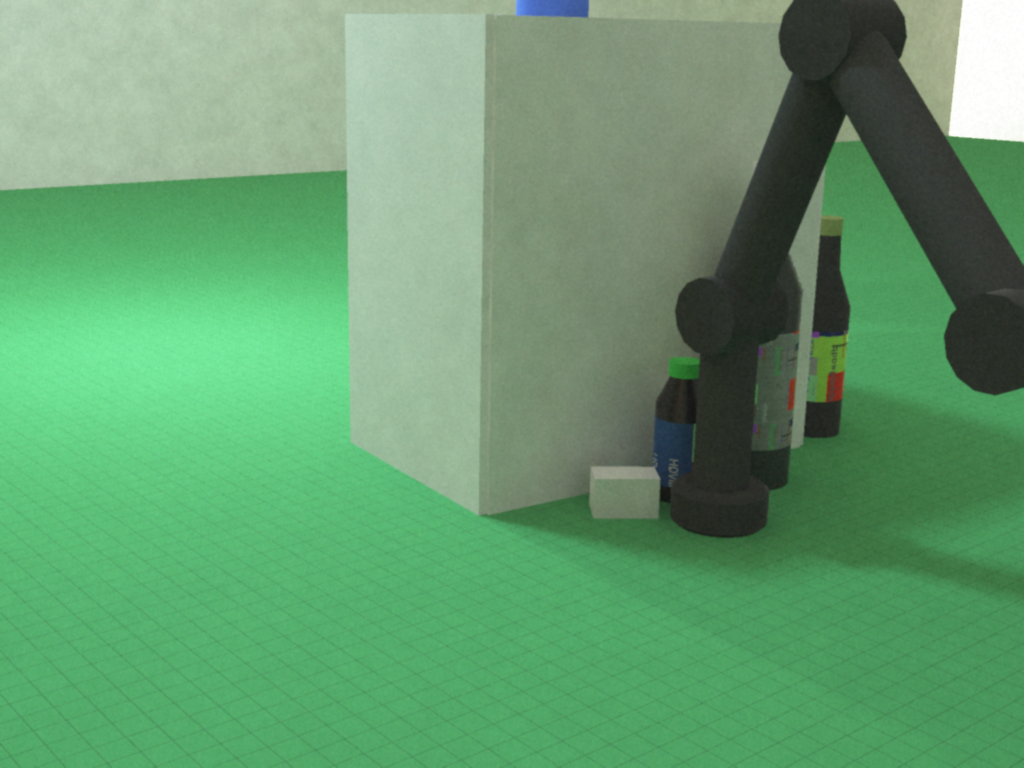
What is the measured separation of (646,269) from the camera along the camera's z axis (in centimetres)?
117.9

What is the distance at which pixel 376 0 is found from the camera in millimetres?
3888

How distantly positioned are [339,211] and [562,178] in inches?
78.81

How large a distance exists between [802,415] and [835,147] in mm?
4059

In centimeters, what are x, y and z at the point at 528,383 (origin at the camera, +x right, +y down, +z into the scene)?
(1.4, 0.0, 113.3)

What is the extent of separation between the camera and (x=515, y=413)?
3.716ft

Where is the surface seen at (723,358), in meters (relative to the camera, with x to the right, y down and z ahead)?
(0.175, -0.021, 1.076)

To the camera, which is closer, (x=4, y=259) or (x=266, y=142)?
(x=4, y=259)

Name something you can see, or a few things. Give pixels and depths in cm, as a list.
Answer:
- block (624,492): 113.4 cm

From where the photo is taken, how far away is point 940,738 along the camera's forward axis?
0.790m

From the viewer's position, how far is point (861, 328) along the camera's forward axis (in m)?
1.915

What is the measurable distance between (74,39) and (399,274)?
98.33 inches

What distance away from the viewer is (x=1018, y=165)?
4.554m

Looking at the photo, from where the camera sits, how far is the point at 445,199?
111.8cm

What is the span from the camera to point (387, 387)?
1.252 metres

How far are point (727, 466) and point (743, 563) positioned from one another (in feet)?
0.298

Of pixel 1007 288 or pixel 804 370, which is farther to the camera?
pixel 804 370

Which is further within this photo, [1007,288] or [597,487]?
[597,487]
